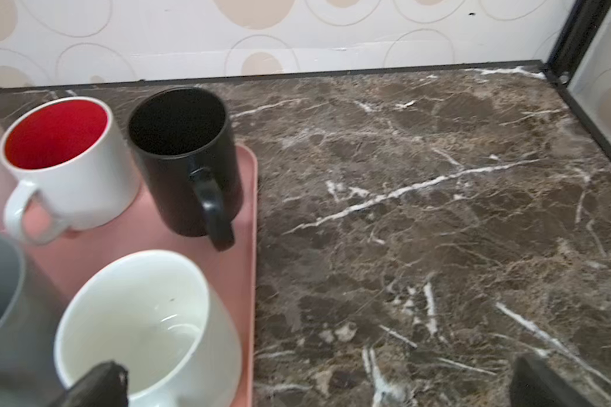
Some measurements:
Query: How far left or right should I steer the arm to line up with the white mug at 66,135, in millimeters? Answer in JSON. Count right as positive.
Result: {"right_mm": -233}
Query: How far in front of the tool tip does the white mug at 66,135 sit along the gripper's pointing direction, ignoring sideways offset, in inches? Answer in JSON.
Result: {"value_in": 10.5}
